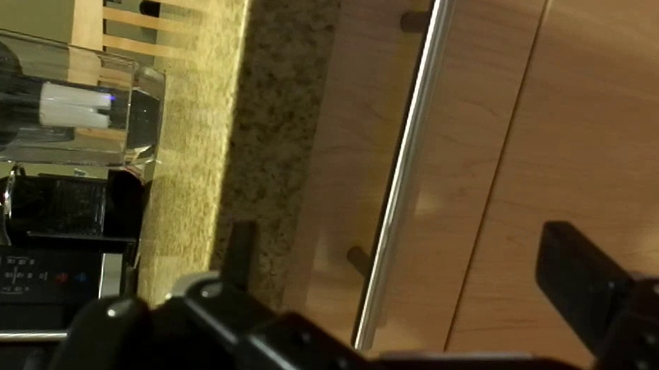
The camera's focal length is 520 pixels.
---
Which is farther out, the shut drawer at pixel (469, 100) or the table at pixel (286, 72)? shut drawer
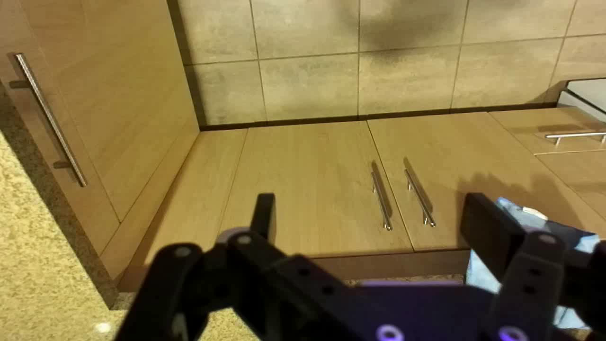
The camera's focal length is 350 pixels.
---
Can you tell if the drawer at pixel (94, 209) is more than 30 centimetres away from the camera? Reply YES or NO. YES
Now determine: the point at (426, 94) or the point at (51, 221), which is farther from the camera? point at (426, 94)
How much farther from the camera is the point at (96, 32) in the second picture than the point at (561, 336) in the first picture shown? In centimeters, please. 29.6
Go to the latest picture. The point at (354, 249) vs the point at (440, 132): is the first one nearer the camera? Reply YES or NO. YES
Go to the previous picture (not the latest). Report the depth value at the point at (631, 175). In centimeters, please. 34.9
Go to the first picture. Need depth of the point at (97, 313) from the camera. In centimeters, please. 10.2
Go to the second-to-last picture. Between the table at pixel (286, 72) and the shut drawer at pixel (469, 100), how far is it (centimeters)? 11.9
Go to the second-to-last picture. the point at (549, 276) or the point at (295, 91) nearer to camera point at (549, 276)
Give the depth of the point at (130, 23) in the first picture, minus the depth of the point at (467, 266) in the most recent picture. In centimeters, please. 59.3
